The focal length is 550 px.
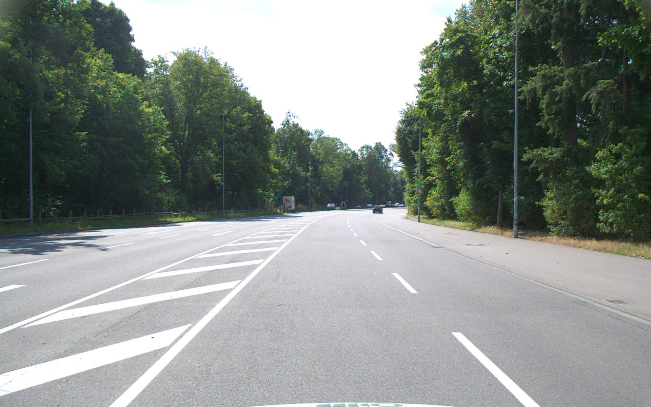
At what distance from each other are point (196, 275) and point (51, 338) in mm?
5219

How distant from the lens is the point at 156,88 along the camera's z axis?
59729 millimetres

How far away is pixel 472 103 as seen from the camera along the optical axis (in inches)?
1341

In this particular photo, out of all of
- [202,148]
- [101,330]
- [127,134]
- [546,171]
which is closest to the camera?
[101,330]

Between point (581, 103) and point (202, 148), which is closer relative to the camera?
point (581, 103)

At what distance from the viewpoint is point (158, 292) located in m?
9.12

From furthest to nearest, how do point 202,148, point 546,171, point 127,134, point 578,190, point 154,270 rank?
point 202,148, point 127,134, point 546,171, point 578,190, point 154,270

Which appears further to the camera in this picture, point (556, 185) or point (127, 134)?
point (127, 134)

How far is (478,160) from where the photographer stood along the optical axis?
123 feet

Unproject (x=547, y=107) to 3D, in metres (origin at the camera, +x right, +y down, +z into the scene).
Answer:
(10.09, -4.10, 25.48)

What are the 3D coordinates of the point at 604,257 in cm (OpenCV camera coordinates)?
(825, 164, 1652)

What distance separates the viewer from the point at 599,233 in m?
23.4

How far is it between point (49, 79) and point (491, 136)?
2634 cm

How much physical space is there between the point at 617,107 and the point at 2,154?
31.7 metres

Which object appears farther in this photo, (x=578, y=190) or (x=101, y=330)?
(x=578, y=190)

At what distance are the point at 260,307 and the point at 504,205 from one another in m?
31.2

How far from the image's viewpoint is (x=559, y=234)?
82.1 ft

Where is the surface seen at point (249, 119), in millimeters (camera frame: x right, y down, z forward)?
(-10692, -10074, 71925)

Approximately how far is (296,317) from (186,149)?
5618 cm

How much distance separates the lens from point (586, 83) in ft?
78.5

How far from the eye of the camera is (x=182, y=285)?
1002 cm

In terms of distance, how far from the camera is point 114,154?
40514 millimetres

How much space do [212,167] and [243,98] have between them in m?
12.0
